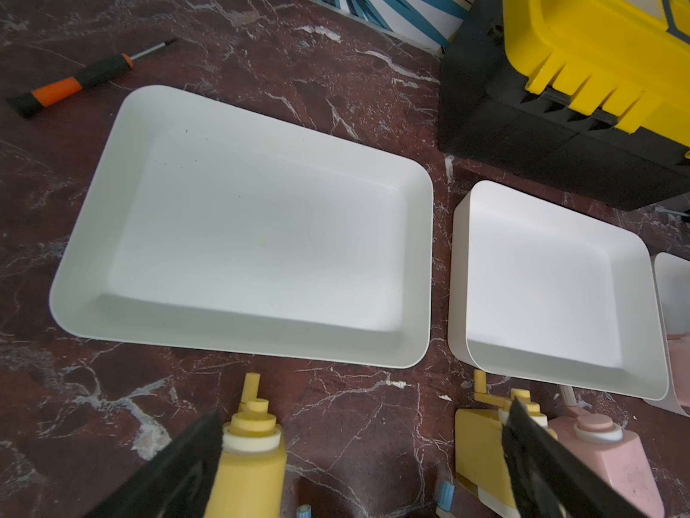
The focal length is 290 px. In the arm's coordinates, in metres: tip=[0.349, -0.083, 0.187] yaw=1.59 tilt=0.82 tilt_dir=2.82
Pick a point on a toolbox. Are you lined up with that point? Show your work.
Toolbox: at (616, 99)
Going straight down, the gripper lands at: (293, 379)
Offset right in the image ≈ 0.232 m
Offset up in the image ≈ 0.209 m
Image right, in the arm's axes = (cos(yaw), sin(yaw)) = (cos(1.59), sin(1.59)) = (-0.019, 1.000)
Image up, in the arm's axes = (-sin(yaw), cos(yaw)) = (-1.000, -0.019)
Move = offset right * image right + offset up * image up = 0.232 * (-0.019, 1.000) + 0.209 * (-1.000, -0.019) = (-0.213, 0.228) m
Goal = tip + move = (0.349, -0.083) + (-0.213, 0.228) = (0.136, 0.145) m
Length of the move = sqrt((-0.213)^2 + 0.228^2) = 0.312 m
Lined up (within 0.02 m)? 0.312 >= 0.02, so no
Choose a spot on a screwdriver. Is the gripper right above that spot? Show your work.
Screwdriver: at (118, 63)
Going straight down, the gripper lands at: (293, 379)
Offset right in the image ≈ -0.171 m
Offset up in the image ≈ 0.252 m
Image right, in the arm's axes = (cos(yaw), sin(yaw)) = (cos(1.59), sin(1.59)) = (-0.019, 1.000)
Image up, in the arm's axes = (-sin(yaw), cos(yaw)) = (-1.000, -0.019)
Move = offset right * image right + offset up * image up = -0.171 * (-0.019, 1.000) + 0.252 * (-1.000, -0.019) = (-0.249, -0.176) m
Goal = tip + move = (0.349, -0.083) + (-0.249, -0.176) = (0.100, -0.259) m
Length of the move = sqrt((-0.249)^2 + (-0.176)^2) = 0.305 m
Lined up (within 0.02 m)? 0.305 >= 0.02, so no
